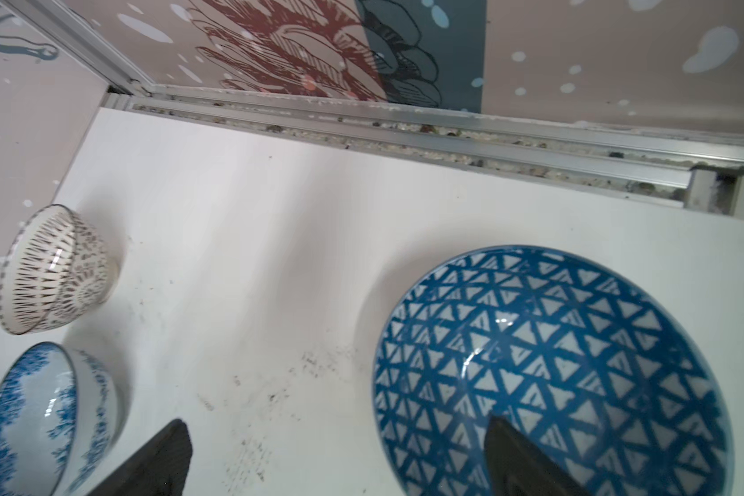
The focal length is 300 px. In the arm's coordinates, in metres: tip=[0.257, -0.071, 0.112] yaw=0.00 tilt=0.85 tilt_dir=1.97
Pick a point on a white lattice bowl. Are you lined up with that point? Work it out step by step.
White lattice bowl: pixel (56, 272)
Spot straight below the gripper: (376, 410)
Offset right in the picture ≈ -0.351 m
Offset up in the picture ≈ 0.105 m
Picture right, in the arm's axes = (cos(yaw), sin(yaw)) = (cos(0.00), sin(0.00)) = (1.000, 0.000)
Picture up, in the arm's axes = (-sin(yaw), cos(yaw)) = (0.000, 1.000)
Move = offset right × picture right + offset up × picture up = -0.351 × (1.000, 0.000) + 0.105 × (0.000, 1.000) = (-0.351, 0.105) m
Goal = tip + move = (0.257, -0.071) + (-0.351, 0.105) = (-0.094, 0.034) m
Distance to move = √((-0.351)² + 0.105²) = 0.366 m
Lined up (within 0.02 m)? 0.366 ≥ 0.02, so no
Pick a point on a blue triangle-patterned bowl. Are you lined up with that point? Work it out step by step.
Blue triangle-patterned bowl: pixel (549, 383)
Spot straight below the gripper: (376, 410)
Offset right in the picture ≈ 0.078 m
Offset up in the picture ≈ 0.010 m
Picture right, in the arm's axes = (cos(yaw), sin(yaw)) = (cos(0.00), sin(0.00)) = (1.000, 0.000)
Picture up, in the arm's axes = (-sin(yaw), cos(yaw)) = (0.000, 1.000)
Move = offset right × picture right + offset up × picture up = 0.078 × (1.000, 0.000) + 0.010 × (0.000, 1.000) = (0.078, 0.010) m
Goal = tip + move = (0.257, -0.071) + (0.078, 0.010) = (0.335, -0.061) m
Distance to move = √(0.078² + 0.010²) = 0.079 m
Lined up (within 0.02 m)? 0.079 ≥ 0.02, so no
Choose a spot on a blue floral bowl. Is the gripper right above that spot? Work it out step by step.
Blue floral bowl: pixel (46, 429)
Spot straight below the gripper: (376, 410)
Offset right in the picture ≈ -0.316 m
Offset up in the picture ≈ -0.034 m
Picture right, in the arm's axes = (cos(yaw), sin(yaw)) = (cos(0.00), sin(0.00)) = (1.000, 0.000)
Picture up, in the arm's axes = (-sin(yaw), cos(yaw)) = (0.000, 1.000)
Move = offset right × picture right + offset up × picture up = -0.316 × (1.000, 0.000) + (-0.034) × (0.000, 1.000) = (-0.316, -0.034) m
Goal = tip + move = (0.257, -0.071) + (-0.316, -0.034) = (-0.059, -0.105) m
Distance to move = √((-0.316)² + (-0.034)²) = 0.318 m
Lined up (within 0.02 m)? 0.318 ≥ 0.02, so no
